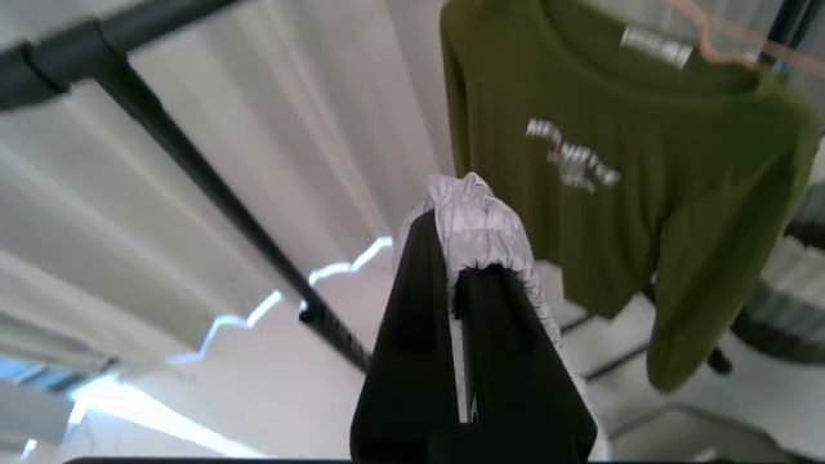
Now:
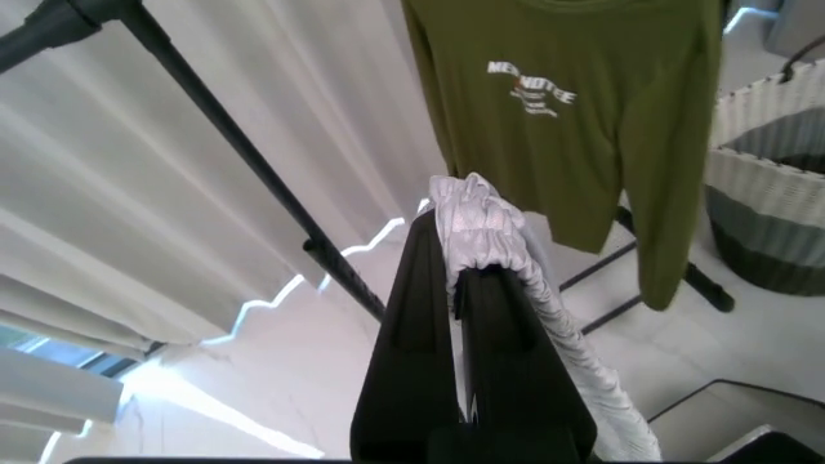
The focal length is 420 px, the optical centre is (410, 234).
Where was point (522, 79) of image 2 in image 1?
[564, 145]
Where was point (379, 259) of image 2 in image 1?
[366, 287]
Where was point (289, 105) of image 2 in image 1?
[281, 121]
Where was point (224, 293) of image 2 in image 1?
[196, 309]
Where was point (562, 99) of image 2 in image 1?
[605, 178]
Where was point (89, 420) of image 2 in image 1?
[32, 441]
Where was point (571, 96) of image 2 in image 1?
[616, 176]
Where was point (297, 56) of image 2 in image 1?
[294, 70]
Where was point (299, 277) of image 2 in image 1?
[277, 295]
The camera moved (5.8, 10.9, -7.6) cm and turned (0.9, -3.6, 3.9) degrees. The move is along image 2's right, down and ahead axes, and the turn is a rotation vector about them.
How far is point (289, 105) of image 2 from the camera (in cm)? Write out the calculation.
Match in image 1: (281, 121)
Lens distortion: small
Corrected for the turn = (281, 121) rotated by (-0.9, 3.6, -3.9) degrees = (303, 138)
Parallax in y = 138 - 105 = 33 px
Pixels from centre = 138 - 234 = -96 px
Depth = (focal length * move down - pixels from centre * move ahead) / parallax = (420 * 10.9 - (-96) * (-7.6)) / 33 = (4578 - 729.6) / 33 = 3848.4 / 33 = 116.6 cm
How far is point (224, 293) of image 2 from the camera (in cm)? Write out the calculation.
Match in image 1: (196, 309)
Lens distortion: small
Corrected for the turn = (196, 309) rotated by (-0.9, 3.6, -3.9) degrees = (233, 327)
Parallax in y = 327 - 293 = 34 px
Pixels from centre = 327 - 234 = 93 px
Depth = (focal length * move down - pixels from centre * move ahead) / parallax = (420 * 10.9 - 93 * (-7.6)) / 34 = (4578 - (-706.8)) / 34 = 5284.8 / 34 = 155.4 cm
